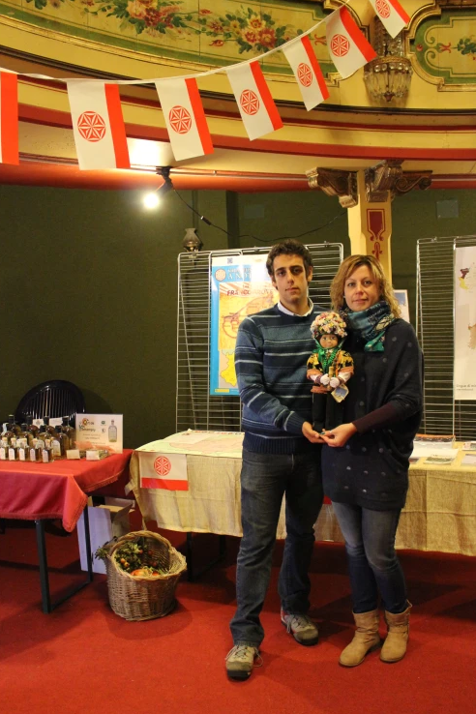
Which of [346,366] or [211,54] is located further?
[211,54]

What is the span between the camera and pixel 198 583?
10.3 feet

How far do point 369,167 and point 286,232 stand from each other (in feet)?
4.26

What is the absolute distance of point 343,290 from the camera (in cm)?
226

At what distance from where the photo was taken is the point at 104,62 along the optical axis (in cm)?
349

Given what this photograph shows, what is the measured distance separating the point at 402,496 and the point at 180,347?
3.29 metres

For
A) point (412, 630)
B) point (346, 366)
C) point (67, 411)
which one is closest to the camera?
point (346, 366)

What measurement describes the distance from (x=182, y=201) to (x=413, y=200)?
2025 millimetres

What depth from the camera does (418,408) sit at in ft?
6.86

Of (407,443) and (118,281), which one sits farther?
(118,281)

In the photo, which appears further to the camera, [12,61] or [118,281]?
[118,281]

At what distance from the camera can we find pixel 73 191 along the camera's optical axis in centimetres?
508

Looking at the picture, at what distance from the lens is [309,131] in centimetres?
396

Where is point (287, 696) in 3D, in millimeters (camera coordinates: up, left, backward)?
(-1196, -176, -2109)

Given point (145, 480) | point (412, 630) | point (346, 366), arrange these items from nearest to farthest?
point (346, 366) → point (412, 630) → point (145, 480)

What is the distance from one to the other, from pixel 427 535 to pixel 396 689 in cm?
69

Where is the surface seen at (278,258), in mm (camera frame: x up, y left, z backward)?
(377, -154, -2310)

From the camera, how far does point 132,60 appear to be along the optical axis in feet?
11.7

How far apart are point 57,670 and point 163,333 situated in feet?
10.5

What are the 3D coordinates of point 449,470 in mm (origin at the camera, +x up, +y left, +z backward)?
(-486, -903, -2562)

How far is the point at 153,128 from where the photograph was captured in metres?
3.62

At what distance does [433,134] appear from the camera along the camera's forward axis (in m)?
4.05

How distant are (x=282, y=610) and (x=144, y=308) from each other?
3.17m
